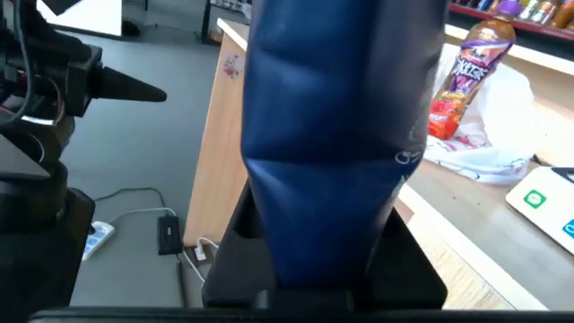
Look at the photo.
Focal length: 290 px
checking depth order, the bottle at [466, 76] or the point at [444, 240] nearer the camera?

point at [444, 240]

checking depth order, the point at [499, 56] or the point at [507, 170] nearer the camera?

point at [507, 170]

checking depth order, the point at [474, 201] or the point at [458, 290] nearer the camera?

point at [458, 290]

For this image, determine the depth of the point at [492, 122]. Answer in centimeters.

51.3

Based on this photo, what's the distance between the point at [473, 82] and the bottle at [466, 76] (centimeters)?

1.3

